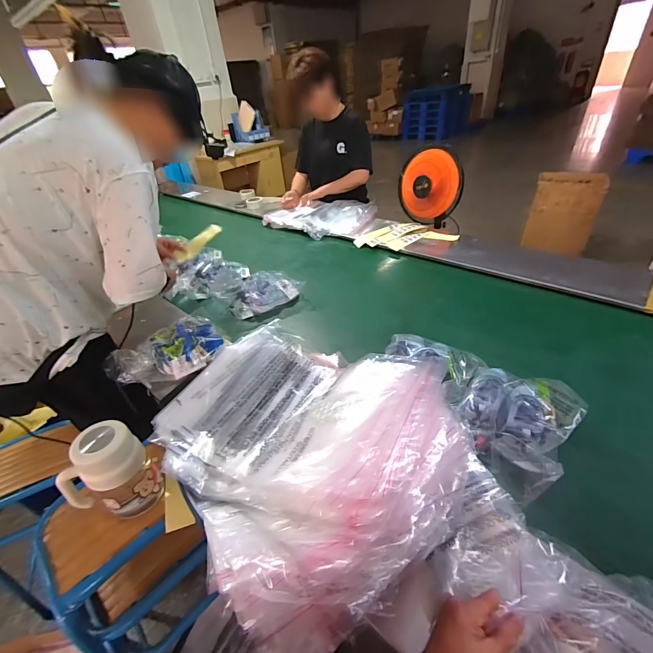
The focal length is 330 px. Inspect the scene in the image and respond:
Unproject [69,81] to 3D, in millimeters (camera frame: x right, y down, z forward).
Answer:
(-533, -505, 709)

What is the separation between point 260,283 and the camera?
1.075 meters

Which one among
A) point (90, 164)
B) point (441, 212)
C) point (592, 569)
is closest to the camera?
point (592, 569)

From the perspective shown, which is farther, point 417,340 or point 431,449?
point 417,340

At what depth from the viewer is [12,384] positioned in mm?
648

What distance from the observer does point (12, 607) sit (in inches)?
37.32

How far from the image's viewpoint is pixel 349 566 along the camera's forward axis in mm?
311

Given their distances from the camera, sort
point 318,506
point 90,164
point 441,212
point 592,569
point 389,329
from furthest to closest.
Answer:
1. point 441,212
2. point 389,329
3. point 90,164
4. point 592,569
5. point 318,506

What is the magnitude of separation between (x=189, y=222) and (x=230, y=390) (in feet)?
5.028

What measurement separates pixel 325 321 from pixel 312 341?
132mm

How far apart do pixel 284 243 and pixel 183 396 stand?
106.4 cm

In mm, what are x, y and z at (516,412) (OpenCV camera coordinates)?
(353, 162, 615)

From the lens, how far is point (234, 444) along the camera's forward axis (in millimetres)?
525

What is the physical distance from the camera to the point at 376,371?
568 millimetres

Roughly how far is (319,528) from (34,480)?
3.424 ft

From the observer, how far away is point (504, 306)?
1.029 meters

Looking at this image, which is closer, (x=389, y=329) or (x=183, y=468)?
(x=183, y=468)

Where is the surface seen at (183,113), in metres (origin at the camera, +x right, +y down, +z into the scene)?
(-0.337, -0.499, 0.806)

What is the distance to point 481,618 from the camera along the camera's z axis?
352mm

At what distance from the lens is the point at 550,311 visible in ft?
3.184

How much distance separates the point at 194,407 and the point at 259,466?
0.160 meters

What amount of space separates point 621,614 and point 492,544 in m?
0.132

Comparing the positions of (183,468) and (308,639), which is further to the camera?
(308,639)
